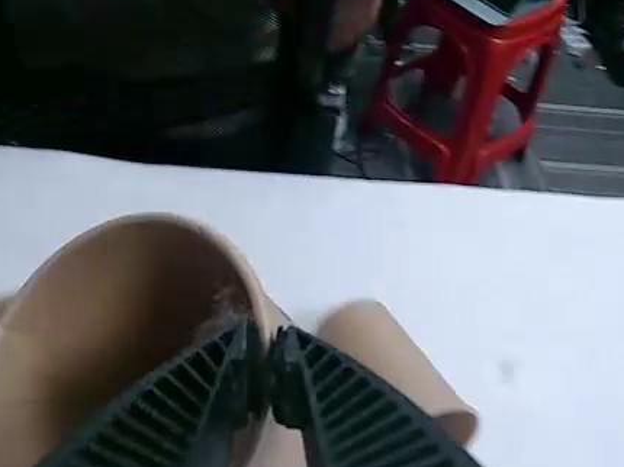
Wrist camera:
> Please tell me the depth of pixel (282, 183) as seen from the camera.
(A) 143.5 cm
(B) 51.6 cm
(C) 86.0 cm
B
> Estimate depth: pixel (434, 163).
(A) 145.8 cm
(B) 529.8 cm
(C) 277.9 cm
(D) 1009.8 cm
A
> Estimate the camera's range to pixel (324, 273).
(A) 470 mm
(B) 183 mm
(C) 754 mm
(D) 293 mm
A
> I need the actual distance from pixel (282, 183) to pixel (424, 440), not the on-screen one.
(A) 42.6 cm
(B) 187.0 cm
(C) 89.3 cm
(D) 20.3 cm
A
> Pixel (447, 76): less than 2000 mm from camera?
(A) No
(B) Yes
B
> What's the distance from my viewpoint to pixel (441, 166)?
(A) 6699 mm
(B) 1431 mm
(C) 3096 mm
B
